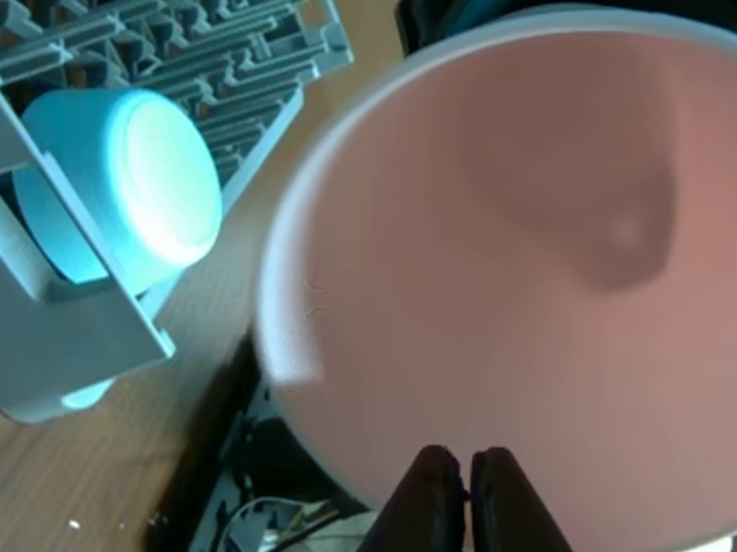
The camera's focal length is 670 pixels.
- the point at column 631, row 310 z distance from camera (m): 0.143
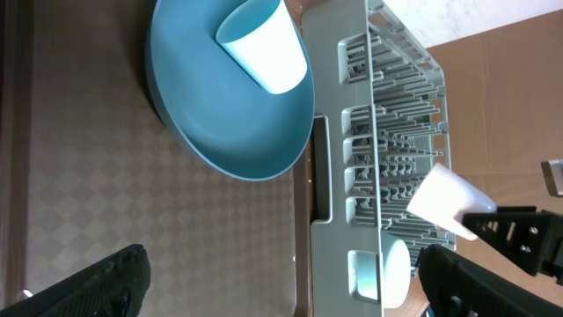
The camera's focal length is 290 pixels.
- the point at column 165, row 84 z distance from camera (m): 0.252
